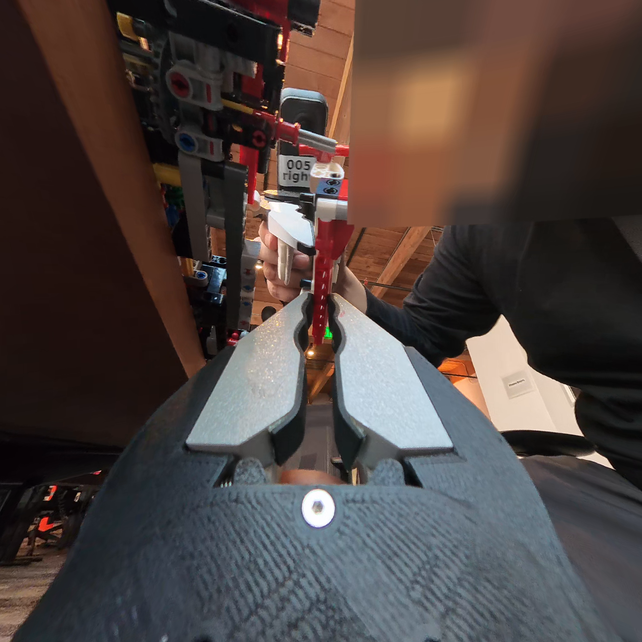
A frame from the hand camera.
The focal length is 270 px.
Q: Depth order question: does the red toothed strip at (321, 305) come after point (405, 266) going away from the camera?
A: No.
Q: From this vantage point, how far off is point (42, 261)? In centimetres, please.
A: About 9.0cm.
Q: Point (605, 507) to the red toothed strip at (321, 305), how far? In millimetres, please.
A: About 304mm.
